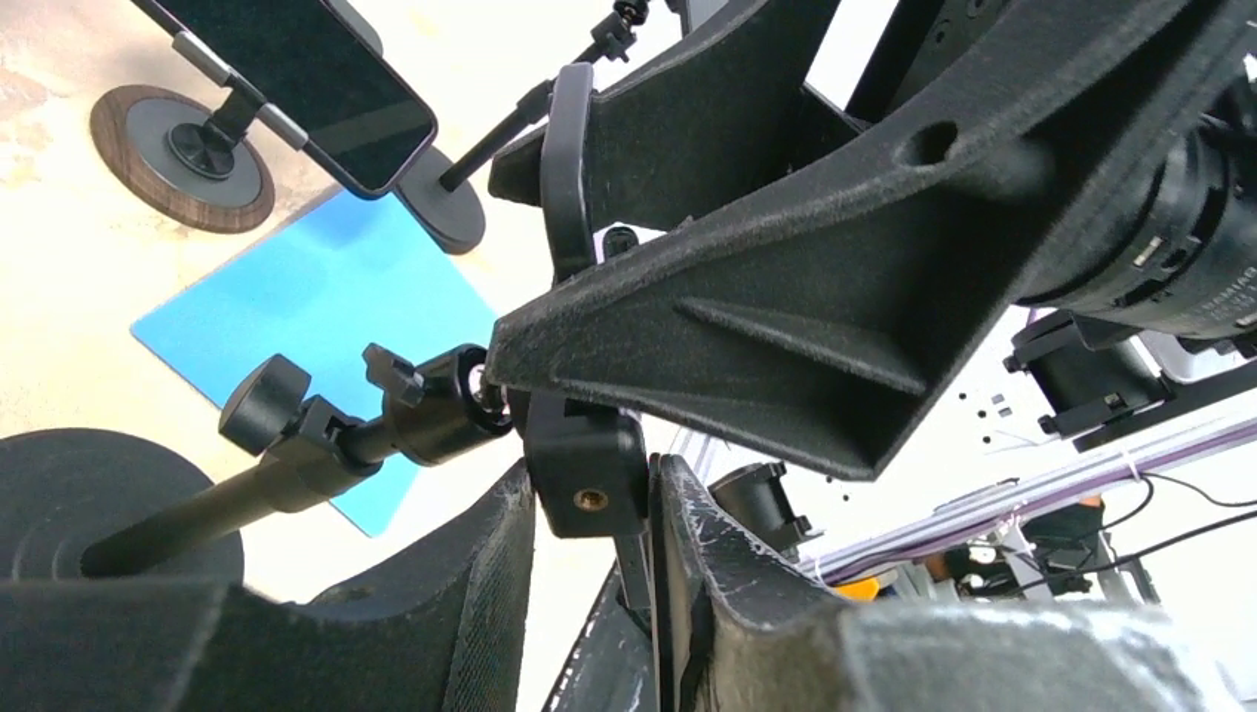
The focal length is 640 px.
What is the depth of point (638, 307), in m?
0.11
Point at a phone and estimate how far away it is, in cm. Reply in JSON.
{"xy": [289, 45], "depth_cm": 33.2}
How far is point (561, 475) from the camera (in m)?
0.12
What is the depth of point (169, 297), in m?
0.32
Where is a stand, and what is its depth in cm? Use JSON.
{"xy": [177, 152], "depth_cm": 34.8}
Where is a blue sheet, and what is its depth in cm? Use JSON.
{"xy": [347, 282], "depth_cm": 41.6}
